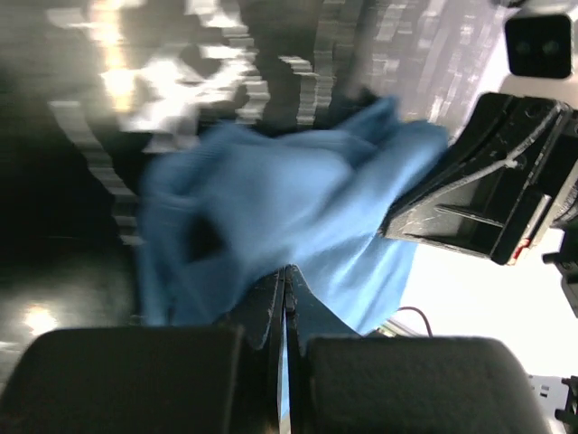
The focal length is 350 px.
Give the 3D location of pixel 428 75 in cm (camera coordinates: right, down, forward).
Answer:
(10.8, -11.3, 27.3)

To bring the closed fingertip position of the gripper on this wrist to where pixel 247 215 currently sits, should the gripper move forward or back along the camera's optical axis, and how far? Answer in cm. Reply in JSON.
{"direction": "back", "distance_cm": 3.7}

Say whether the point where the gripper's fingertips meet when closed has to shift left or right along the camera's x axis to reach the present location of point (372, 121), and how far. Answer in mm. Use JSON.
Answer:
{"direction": "right", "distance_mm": 49}

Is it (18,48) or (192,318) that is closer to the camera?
(18,48)

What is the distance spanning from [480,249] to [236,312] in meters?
0.19

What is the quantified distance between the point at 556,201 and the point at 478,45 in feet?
0.84

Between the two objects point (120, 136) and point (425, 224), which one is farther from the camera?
point (425, 224)

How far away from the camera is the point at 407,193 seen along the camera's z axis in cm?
20.2

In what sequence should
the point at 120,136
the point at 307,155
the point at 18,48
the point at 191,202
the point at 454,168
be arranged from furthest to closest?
the point at 454,168, the point at 307,155, the point at 191,202, the point at 120,136, the point at 18,48

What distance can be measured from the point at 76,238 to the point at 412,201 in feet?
0.55

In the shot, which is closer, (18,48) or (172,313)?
(18,48)

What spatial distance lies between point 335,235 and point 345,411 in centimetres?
12.9

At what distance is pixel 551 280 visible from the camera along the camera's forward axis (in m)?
0.71

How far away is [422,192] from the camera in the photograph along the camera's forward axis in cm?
20.0

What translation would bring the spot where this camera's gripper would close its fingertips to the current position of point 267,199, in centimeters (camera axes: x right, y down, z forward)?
(-0.6, -2.6, -3.2)

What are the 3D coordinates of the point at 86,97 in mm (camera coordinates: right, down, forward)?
(-41, -25, 71)

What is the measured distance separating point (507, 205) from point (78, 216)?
22.8cm

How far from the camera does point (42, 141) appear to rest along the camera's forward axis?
2.67 inches

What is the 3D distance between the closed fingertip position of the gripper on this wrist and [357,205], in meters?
0.04

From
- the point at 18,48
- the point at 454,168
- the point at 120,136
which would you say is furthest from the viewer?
the point at 454,168

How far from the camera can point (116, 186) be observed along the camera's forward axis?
0.09 m

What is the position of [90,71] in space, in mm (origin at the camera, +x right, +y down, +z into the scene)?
(-40, -29, 69)

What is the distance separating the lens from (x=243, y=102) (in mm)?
111

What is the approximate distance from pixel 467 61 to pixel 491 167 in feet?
0.78

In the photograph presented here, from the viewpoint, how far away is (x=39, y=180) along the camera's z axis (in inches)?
2.79

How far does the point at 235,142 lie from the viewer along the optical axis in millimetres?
113

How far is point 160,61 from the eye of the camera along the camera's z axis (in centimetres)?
8.0
